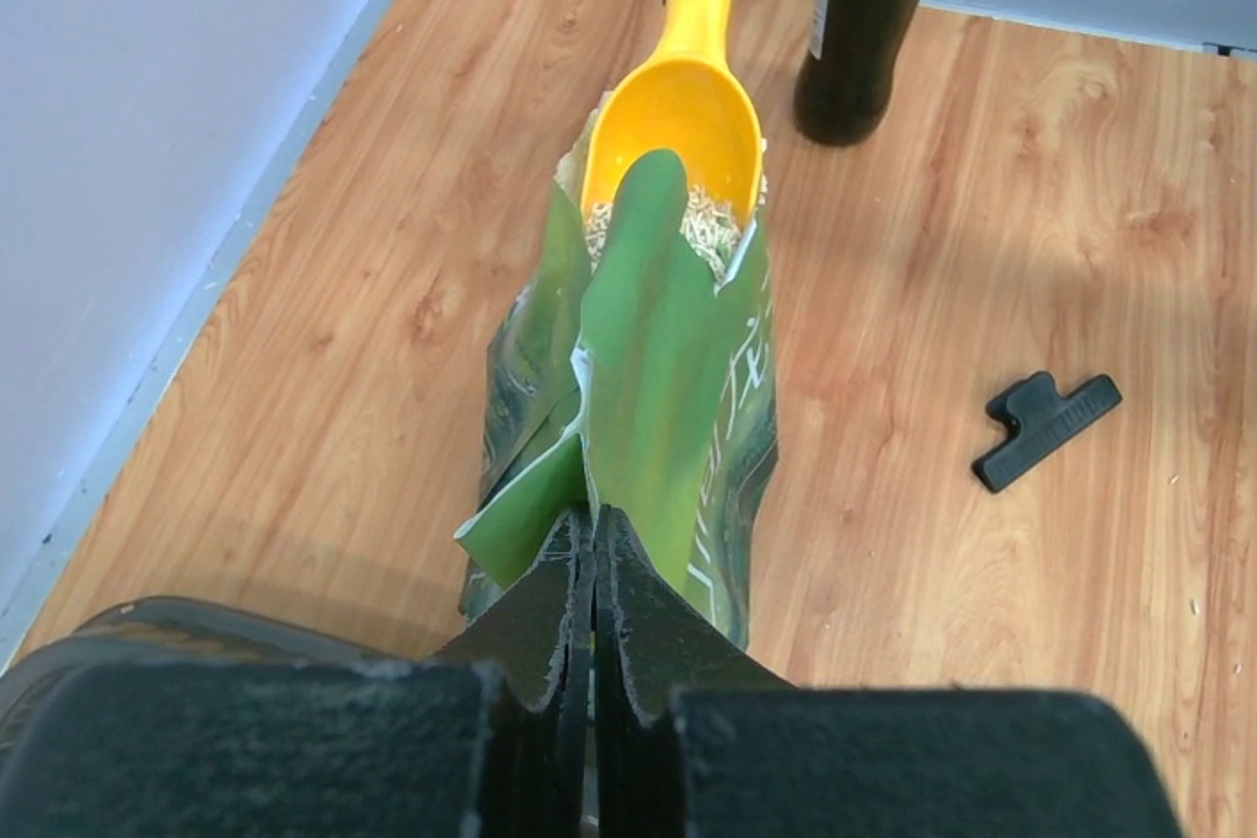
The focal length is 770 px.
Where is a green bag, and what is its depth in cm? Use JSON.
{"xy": [632, 380], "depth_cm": 19.2}
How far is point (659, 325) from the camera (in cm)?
21.0
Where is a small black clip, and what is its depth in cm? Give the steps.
Location: (1044, 418)
Endpoints: (1012, 384), (1057, 446)
Span in pixels = sqrt((1057 - 1012)^2 + (446 - 384)^2) = 77 px
Physical span ≈ 4.4 cm
Distance from the camera = focal length * physical span / span in pixels = 770 * 4.4 / 77 = 44.0 cm
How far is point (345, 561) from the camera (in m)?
0.458
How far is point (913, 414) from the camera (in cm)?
46.3
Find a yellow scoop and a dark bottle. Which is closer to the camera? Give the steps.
Yellow scoop: at (679, 107), depth ≈ 26.1 cm
Dark bottle: at (867, 45), depth ≈ 45.6 cm
Depths: 26.1 < 45.6
Closer to the camera: yellow scoop
